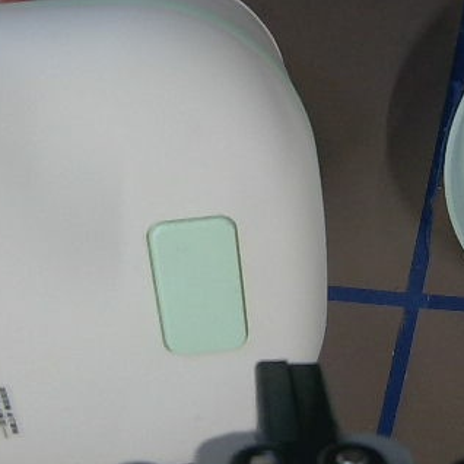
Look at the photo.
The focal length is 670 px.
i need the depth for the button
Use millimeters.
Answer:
Depth: 197 millimetres.
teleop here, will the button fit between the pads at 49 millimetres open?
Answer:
yes
